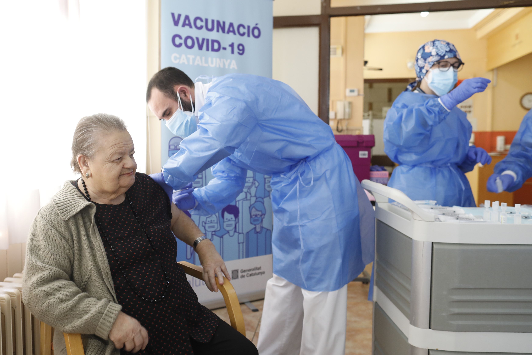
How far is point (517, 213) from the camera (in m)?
1.211
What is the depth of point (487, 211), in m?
1.256
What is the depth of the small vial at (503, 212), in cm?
120.6
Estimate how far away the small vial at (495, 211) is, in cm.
123.3
